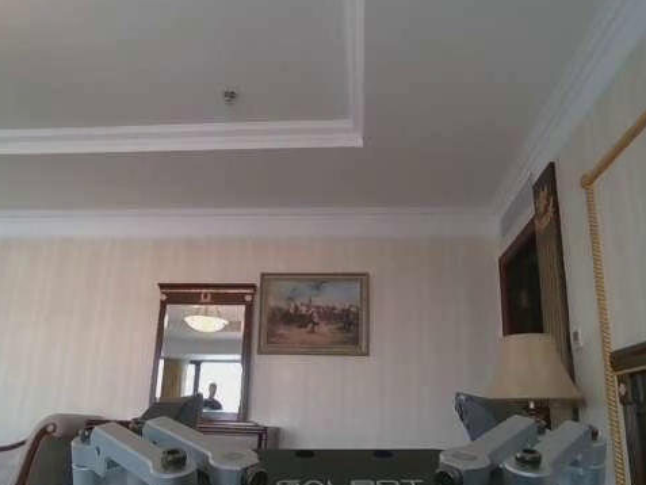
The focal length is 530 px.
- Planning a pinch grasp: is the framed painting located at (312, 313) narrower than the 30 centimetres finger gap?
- nope
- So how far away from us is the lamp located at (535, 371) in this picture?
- around 225 centimetres
